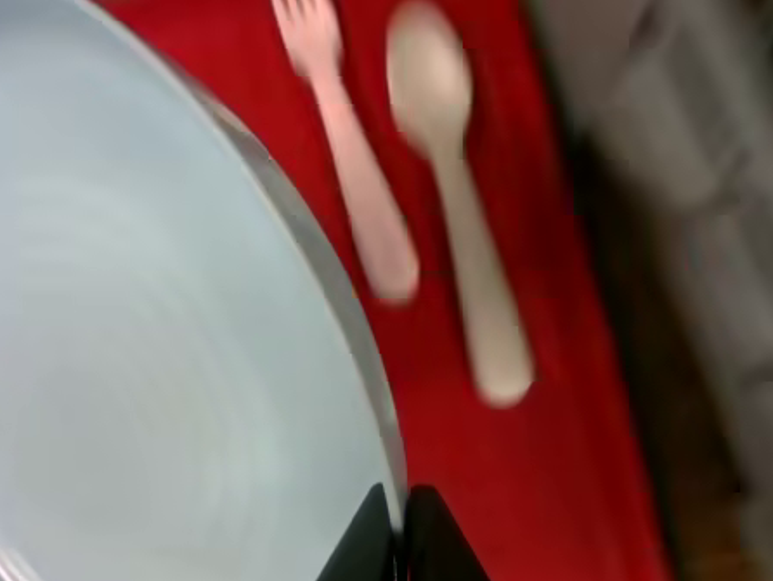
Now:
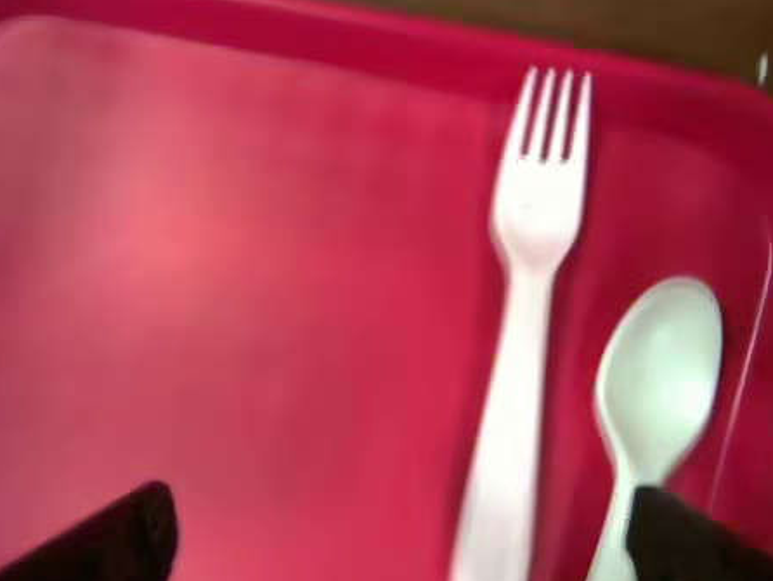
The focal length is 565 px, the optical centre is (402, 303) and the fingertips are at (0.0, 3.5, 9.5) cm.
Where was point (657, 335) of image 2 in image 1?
[407, 38]
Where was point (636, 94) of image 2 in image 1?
out of view
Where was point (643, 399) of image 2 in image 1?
[418, 83]
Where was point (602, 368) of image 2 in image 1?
[388, 81]
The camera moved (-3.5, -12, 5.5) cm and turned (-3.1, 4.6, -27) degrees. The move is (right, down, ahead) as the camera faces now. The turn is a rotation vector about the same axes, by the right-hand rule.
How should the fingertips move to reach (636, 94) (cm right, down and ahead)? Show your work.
Same point in image 1: out of view, so can't triangulate
Depth ~ 16.5 cm
Right of the camera = (x - centre x) * depth / focal length = (636 - 402) * 16.5 / 565 = 6.8 cm
Down from the camera = (y - centre y) * depth / focal length = (94 - 303) * 16.5 / 565 = -6.1 cm
From the fingertips = (right, down, depth) - fingertips = (6.8, -6.1, 16.5) - (0.0, 3.5, 9.5) = (6.8, -9.6, 7.0) cm
Between the fingers? no
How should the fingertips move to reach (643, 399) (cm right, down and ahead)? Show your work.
Same point in image 1: (418, 83)
Lens distortion: small
With the camera's turn undone = (418, 83) rotated by (3.1, -4.6, 27) degrees = (481, 71)
Disparity in y = 71 - 399 = -328 px
Pixels from centre = 71 - 303 = -232 px
Depth = (focal length * move down - pixels from centre * move ahead) / disparity = (565 * (-12) - (-232) * 5.5) / (-328) = (-6780 - (-1276)) / (-328) = -5504 / (-328) = 16.8 cm
Right of the camera = (x - centre x) * depth / focal length = (643 - 402) * 16.8 / 565 = 7.2 cm
Down from the camera = (y - centre y) * depth / focal length = (399 - 303) * 16.8 / 565 = 2.9 cm
From the fingertips = (right, down, depth) - fingertips = (7.2, 2.9, 16.8) - (0.0, 3.5, 9.5) = (7.2, -0.6, 7.3) cm
Between the fingers? no
